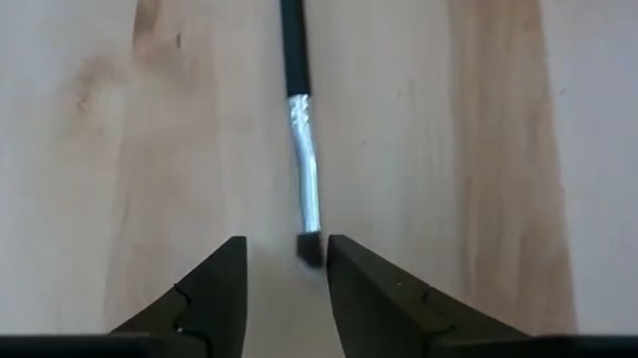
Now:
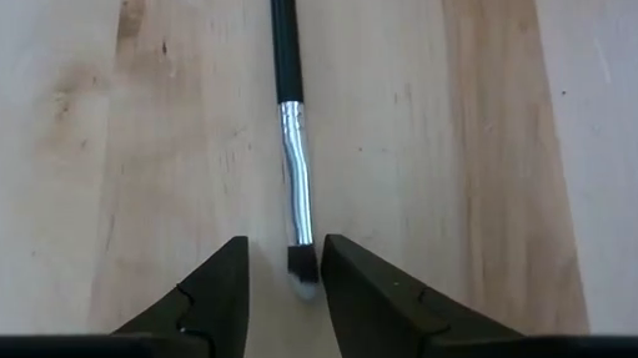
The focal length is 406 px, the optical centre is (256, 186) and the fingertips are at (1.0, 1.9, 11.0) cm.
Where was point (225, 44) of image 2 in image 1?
[236, 38]
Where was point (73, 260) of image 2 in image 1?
[90, 246]
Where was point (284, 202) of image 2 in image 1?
[292, 192]
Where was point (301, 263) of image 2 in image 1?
[308, 250]
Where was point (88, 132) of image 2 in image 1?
[104, 125]
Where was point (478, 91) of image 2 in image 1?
[480, 89]
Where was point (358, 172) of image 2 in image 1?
[363, 165]
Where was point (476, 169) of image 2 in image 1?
[475, 165]
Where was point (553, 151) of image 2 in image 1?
[550, 150]
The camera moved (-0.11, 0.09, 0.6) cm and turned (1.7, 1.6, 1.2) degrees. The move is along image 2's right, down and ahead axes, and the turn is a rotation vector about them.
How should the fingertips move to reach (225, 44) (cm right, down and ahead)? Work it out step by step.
Match in image 1: (236, 38)
Lens distortion: small
With the camera's turn undone = (236, 38) rotated by (-1.7, -1.6, -1.2) degrees = (222, 52)
Disparity in y = 52 − 44 = 8 px, too small to triangulate
Depth by eye ≈ 12.8 cm
Right of the camera = (x − centre x) × depth ÷ focal length = (225 − 256) × 12.8 ÷ 406 = -1.0 cm
Down from the camera = (y − centre y) × depth ÷ focal length = (44 − 186) × 12.8 ÷ 406 = -4.5 cm
Offset = (right, down, depth) − fingertips = (-1.0, -4.5, 12.8) − (1.0, 1.9, 11.0) = (-2.0, -6.4, 1.8) cm
Between the fingers? no
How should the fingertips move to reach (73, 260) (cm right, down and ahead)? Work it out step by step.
Match in image 1: (90, 246)
Lens distortion: small
With the camera's turn undone = (90, 246) rotated by (-1.7, -1.6, -1.2) degrees = (77, 263)
Disparity in x = 77 − 73 = 4 px, too small to triangulate
Depth by eye ≈ 11.8 cm
Right of the camera = (x − centre x) × depth ÷ focal length = (73 − 256) × 11.8 ÷ 406 = -5.3 cm
Down from the camera = (y − centre y) × depth ÷ focal length = (260 − 186) × 11.8 ÷ 406 = 2.2 cm
Offset = (right, down, depth) − fingertips = (-5.3, 2.2, 11.8) − (1.0, 1.9, 11.0) = (-6.3, 0.3, 0.8) cm
Between the fingers? no
